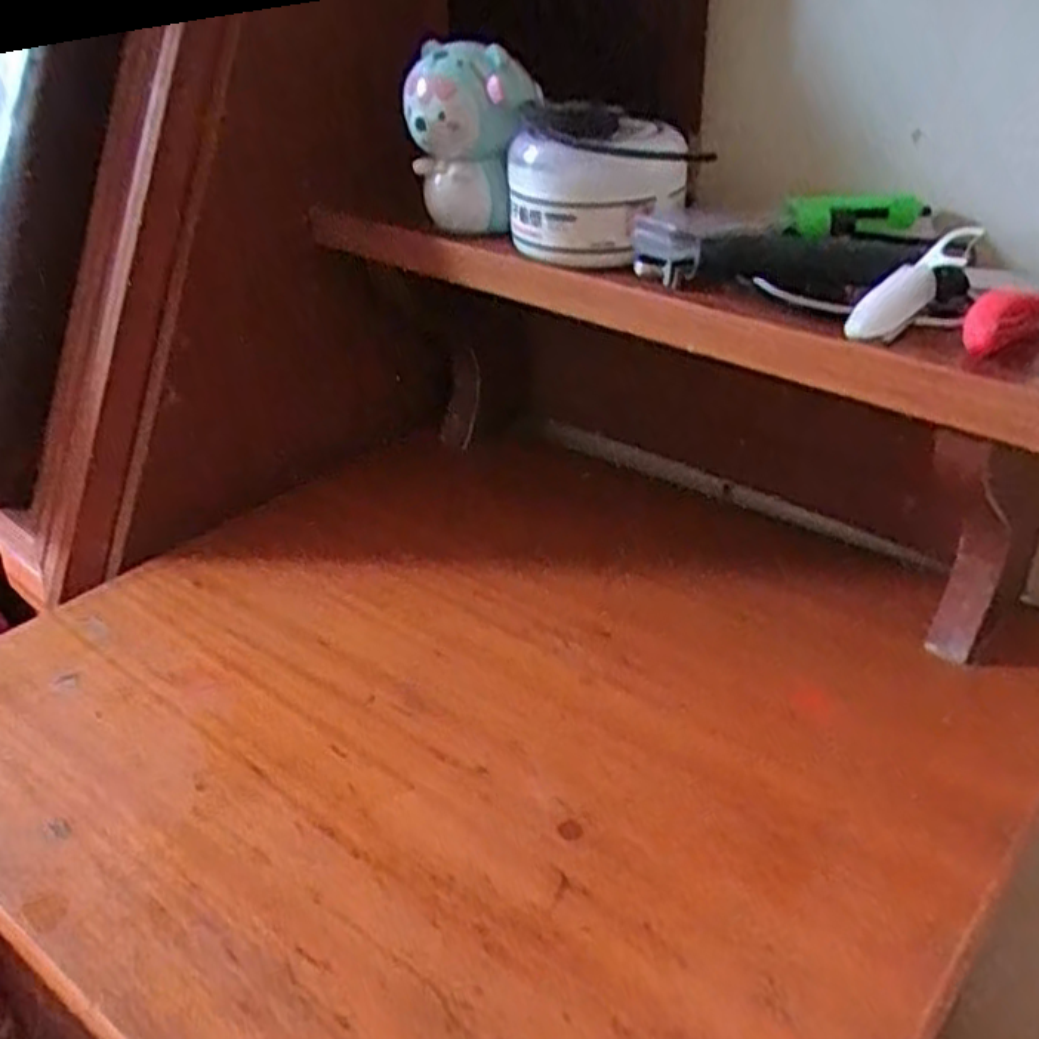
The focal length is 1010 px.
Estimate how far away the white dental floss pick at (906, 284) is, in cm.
43.3
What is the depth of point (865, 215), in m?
0.512
